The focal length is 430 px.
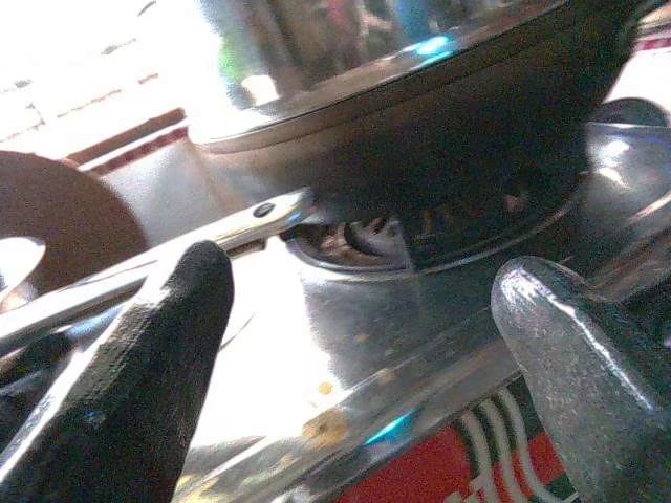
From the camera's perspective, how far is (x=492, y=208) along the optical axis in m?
0.247

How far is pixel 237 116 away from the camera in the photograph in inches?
8.14

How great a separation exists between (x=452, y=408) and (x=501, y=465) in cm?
3.4

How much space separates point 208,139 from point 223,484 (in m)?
0.173

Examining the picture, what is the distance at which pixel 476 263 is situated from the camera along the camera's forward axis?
9.69 inches

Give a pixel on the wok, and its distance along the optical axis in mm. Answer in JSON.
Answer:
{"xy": [450, 137], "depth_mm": 191}

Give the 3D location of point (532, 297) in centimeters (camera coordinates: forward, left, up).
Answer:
(8.6, -3.9, -0.9)

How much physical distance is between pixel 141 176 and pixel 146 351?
1.783 ft

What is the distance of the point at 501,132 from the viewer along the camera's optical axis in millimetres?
197

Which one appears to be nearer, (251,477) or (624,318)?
(624,318)

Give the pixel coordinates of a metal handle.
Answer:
[158,263]

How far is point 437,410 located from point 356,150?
0.118 metres

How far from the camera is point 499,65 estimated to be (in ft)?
0.559

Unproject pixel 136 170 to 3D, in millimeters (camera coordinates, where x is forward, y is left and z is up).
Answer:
(541, 259, 103)

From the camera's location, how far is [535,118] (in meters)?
0.199

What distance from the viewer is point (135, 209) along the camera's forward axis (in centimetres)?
54.8

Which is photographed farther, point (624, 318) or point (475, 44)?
point (475, 44)

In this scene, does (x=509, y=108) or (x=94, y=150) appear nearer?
(x=509, y=108)

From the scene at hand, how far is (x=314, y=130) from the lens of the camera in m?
0.191
